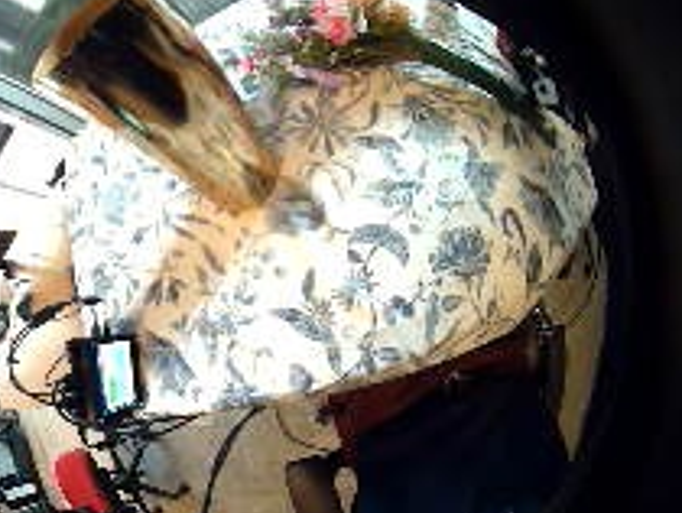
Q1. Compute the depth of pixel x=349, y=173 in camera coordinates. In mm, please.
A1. 331 mm

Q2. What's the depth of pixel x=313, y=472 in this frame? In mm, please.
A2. 366 mm

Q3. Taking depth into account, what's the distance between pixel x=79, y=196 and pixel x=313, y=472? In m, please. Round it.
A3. 0.76 m

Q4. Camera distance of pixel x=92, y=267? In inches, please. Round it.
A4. 12 in

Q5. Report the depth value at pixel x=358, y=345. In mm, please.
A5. 294 mm

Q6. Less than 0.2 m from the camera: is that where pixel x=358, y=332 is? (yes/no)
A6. No

